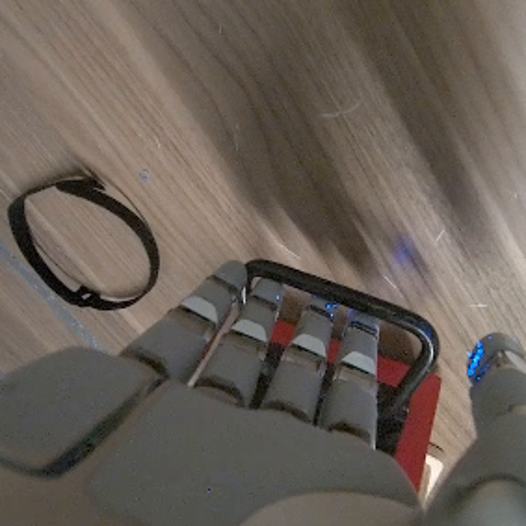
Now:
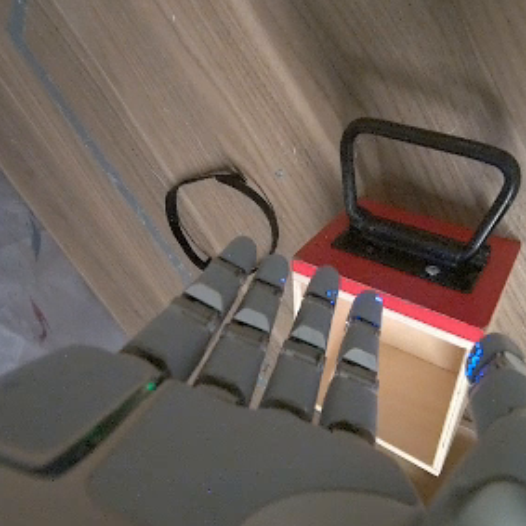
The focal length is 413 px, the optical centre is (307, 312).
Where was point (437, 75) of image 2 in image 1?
[328, 25]
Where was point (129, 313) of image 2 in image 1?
[5, 355]
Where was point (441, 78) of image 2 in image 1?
[333, 30]
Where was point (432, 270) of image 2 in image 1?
moved
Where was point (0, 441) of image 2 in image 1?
on the gripper
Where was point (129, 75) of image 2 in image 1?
out of view
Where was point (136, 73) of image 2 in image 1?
out of view
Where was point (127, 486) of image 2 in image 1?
on the gripper
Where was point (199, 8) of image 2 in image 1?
out of view
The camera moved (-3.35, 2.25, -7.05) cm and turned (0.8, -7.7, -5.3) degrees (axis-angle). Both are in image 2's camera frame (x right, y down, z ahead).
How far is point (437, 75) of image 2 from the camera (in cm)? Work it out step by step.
Match in image 1: (328, 25)
Lens distortion: small, but non-square pixels can throw off triangulation
Depth by eye ~ 23.1 cm
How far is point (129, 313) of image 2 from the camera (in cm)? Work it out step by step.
Match in image 1: (5, 355)
Lens distortion: small
Without the rotation = (5, 355) rotated by (-0.8, 7.7, 5.3) degrees = (80, 334)
Shift in x = 80 - 129 = -49 px
Pixels from centre = 80 - 307 = -227 px
Depth = (focal length * move right - pixels from centre * move ahead) / shift = (413 * (-3.35) - (-227) * (-7.05)) / (-49) = (-1383.55 - 1600.35) / (-49) = -2983.9 / (-49) = 60.9 cm
